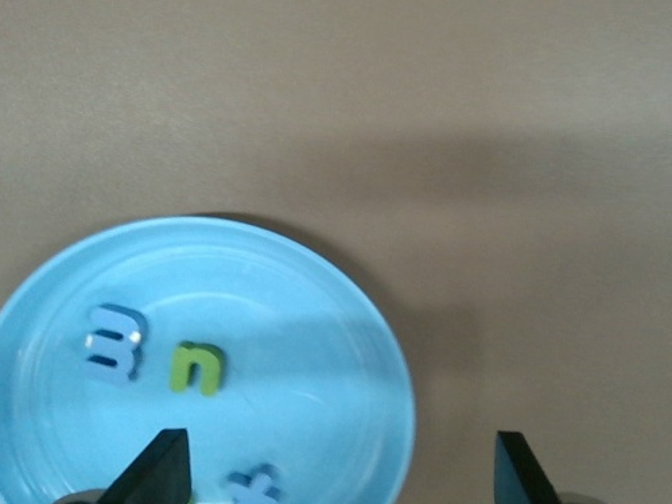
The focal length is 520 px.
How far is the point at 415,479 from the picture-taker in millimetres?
281

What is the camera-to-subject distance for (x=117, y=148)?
24.6 centimetres

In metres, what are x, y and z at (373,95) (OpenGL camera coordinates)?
(0.018, 0.073, -0.243)

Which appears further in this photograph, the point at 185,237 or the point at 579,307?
the point at 579,307

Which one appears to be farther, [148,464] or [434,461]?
[434,461]

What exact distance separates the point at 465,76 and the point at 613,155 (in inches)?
3.33

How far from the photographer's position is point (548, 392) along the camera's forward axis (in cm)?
27.3

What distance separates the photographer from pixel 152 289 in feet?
0.829

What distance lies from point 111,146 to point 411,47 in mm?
145

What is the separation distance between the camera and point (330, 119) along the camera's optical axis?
245 millimetres

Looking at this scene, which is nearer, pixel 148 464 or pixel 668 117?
pixel 148 464

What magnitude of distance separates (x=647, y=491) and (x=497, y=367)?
12.5 cm

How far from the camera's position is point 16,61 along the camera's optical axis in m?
0.239

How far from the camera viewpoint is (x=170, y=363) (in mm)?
261

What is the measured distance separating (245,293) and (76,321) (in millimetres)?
80

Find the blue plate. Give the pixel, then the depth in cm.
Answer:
[344, 338], 25.8 cm

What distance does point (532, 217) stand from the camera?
25.5 cm

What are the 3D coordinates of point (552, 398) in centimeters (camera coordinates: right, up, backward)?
(11.8, -8.0, -27.4)
